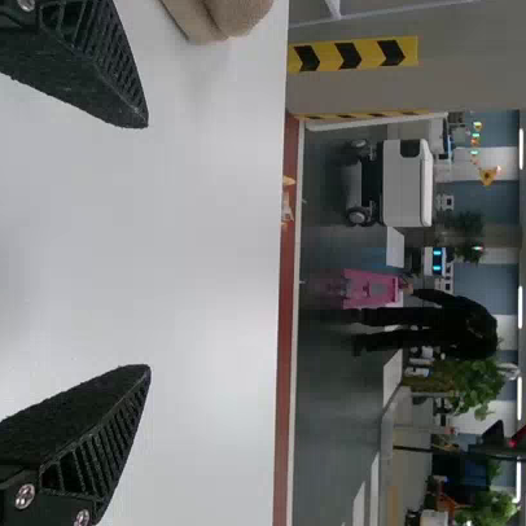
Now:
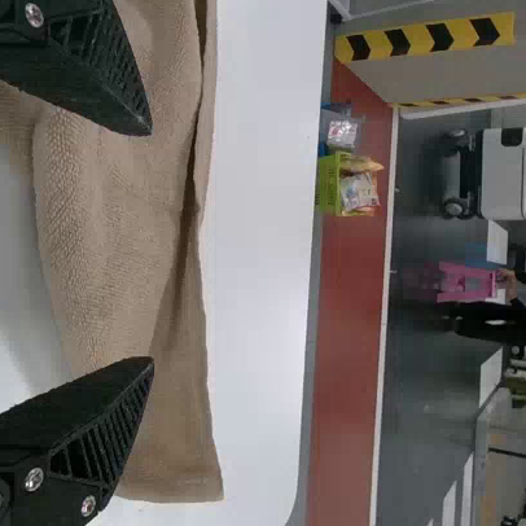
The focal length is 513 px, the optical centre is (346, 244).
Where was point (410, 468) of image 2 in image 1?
[322, 474]
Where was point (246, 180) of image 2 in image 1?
[233, 236]
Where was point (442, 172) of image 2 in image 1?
[344, 181]
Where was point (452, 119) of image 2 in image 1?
[356, 131]
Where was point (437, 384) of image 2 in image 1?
[345, 388]
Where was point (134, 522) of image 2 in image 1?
out of view
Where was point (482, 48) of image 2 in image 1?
[389, 68]
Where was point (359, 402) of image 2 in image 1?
hidden
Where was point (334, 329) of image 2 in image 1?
hidden
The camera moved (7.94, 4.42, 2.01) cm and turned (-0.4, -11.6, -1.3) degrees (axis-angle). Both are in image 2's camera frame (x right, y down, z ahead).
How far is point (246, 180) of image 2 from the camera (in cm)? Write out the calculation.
Match in image 1: (233, 236)
Lens distortion: small
Without the rotation = (233, 236) rotated by (0.4, 11.6, 1.3) degrees = (339, 231)
Disparity in x = 339 - 246 = 93 px
Pixels from centre = 339 - 346 = -7 px
Depth = (focal length × move right - pixels from centre × move ahead) / disparity = (513 × 7.94 - (-7) × 2.01) / 93 = (4073.22 - (-14.07)) / 93 = 4087.29 / 93 = 43.9 cm
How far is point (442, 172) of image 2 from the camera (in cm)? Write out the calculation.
Match in image 1: (344, 181)
Lens distortion: small
Without the rotation = (344, 181) rotated by (0.4, 11.6, 1.3) degrees = (451, 177)
Disparity in x = 451 - 442 = 9 px, too small to triangulate
Estimated depth ≈ 425.4 cm
